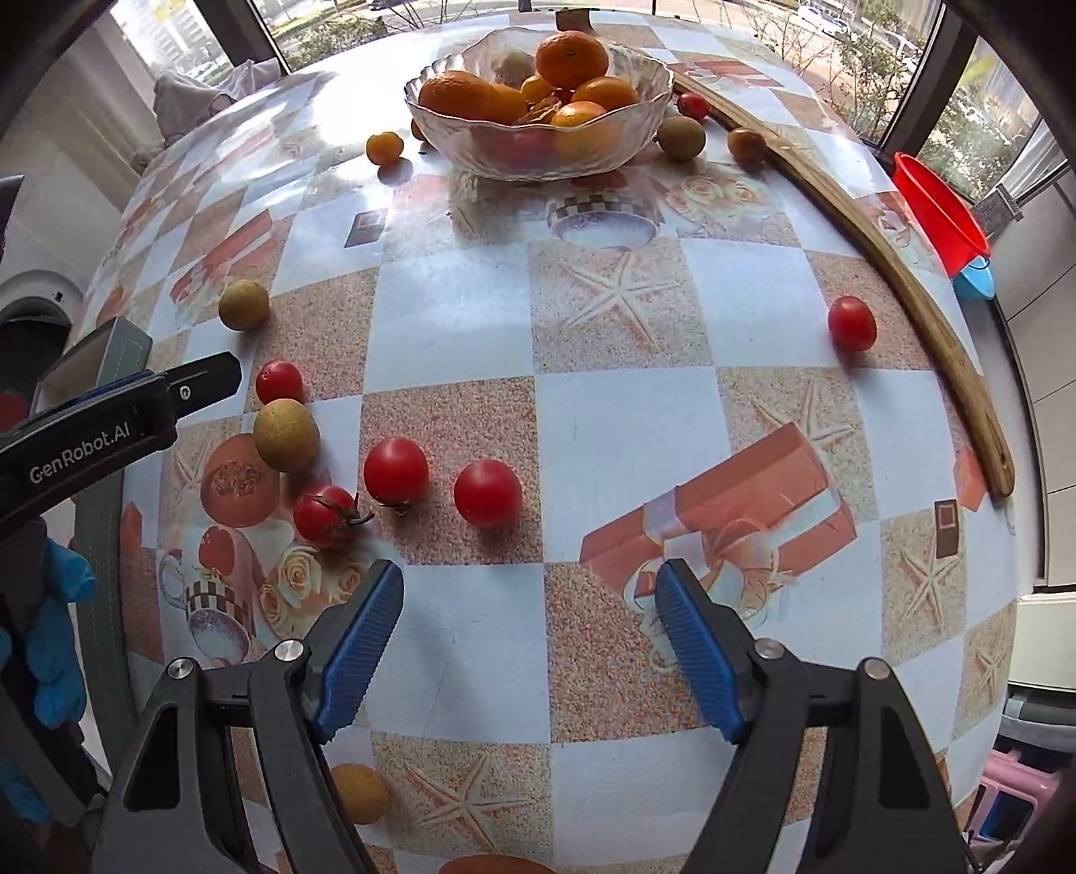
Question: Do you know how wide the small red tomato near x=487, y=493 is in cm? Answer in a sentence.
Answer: In reality, the small red tomato near x=487, y=493 is 2.0 centimeters wide.

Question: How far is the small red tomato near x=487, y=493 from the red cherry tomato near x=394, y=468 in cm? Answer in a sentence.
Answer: distance from the small red tomato near x=487, y=493 to the red cherry tomato near x=394, y=468 is roughly 3.1 centimeters

